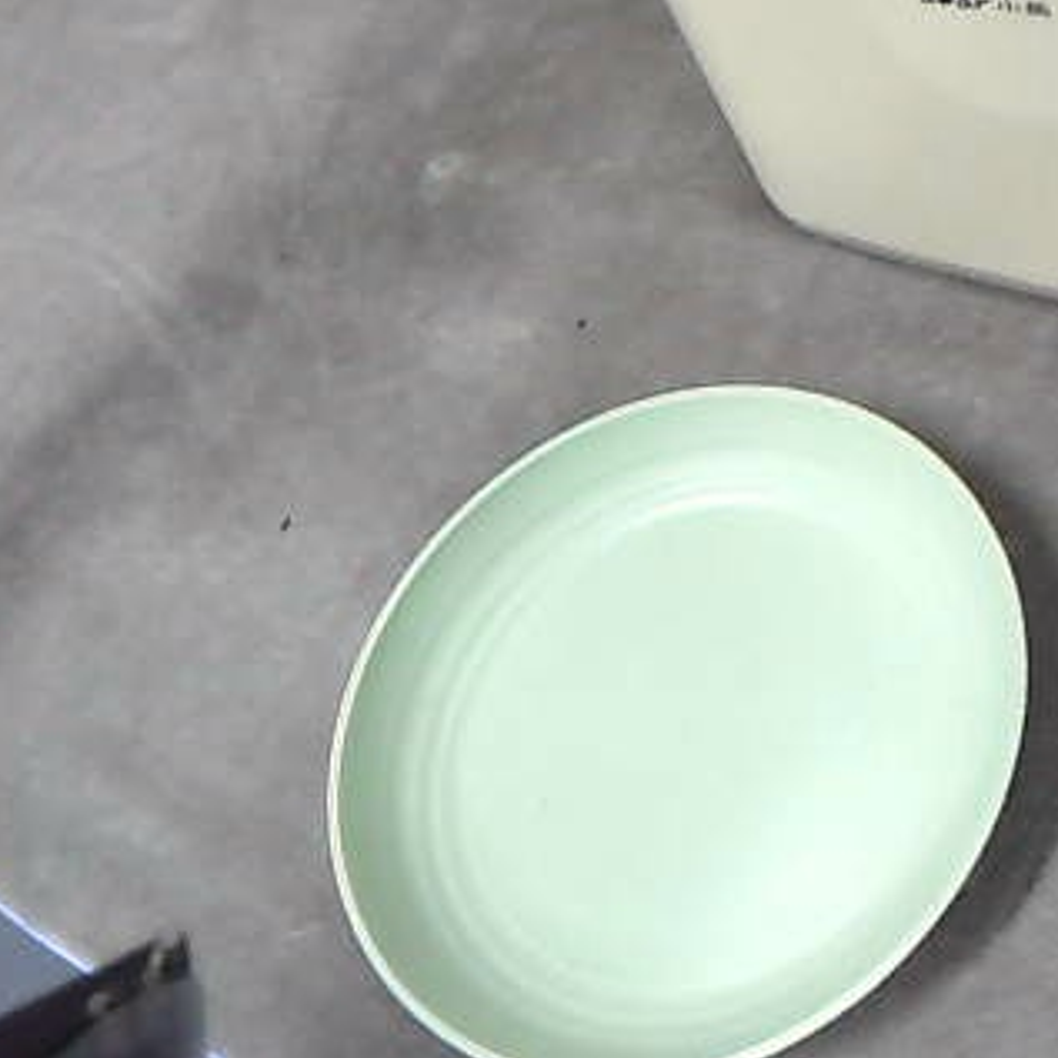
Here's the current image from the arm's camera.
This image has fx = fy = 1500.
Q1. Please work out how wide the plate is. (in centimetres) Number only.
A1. 19.8

